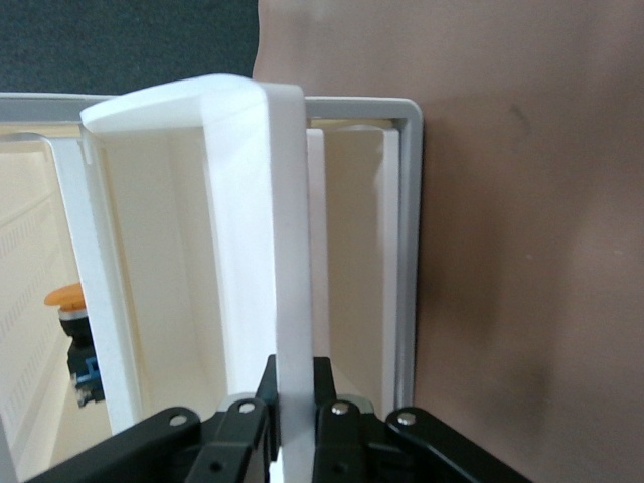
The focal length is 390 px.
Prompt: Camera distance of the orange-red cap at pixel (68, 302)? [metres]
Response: about 0.232 m

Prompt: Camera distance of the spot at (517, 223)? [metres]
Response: about 0.222 m

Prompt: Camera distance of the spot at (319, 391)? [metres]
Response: about 0.133 m

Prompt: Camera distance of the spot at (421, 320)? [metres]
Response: about 0.313 m

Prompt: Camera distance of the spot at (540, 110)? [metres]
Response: about 0.202 m

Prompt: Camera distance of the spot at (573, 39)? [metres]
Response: about 0.184 m

